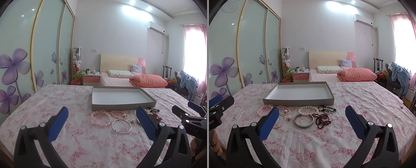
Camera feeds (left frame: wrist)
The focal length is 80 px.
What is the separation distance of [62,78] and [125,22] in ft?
8.152

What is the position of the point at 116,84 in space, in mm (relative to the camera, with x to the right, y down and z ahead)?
(249, 17, 1546)

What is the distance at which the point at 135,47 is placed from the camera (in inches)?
90.63

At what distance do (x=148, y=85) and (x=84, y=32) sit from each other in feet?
7.059

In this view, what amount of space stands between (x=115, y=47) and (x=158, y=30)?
188.3cm

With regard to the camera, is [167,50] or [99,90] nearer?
[99,90]

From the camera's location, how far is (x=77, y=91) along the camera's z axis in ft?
1.621

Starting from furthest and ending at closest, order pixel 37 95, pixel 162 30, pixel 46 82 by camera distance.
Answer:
pixel 162 30
pixel 46 82
pixel 37 95

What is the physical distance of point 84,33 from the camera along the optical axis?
2.027 meters

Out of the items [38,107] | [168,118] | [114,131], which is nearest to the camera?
[114,131]

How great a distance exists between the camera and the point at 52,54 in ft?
3.838

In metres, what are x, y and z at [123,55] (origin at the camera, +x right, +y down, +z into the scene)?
(0.608, -0.863, 2.326)

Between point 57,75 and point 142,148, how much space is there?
168.9 centimetres

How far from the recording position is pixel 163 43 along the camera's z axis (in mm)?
2299

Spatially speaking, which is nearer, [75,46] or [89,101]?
[89,101]

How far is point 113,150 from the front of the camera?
0.161m

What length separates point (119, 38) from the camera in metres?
2.176

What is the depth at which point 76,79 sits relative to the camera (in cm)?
220.8

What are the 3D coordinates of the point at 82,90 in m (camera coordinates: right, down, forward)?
(-0.136, 0.040, 0.518)

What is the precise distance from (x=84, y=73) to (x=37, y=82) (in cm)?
138.2

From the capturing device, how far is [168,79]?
200.0 centimetres

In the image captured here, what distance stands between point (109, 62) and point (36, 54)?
1896 millimetres
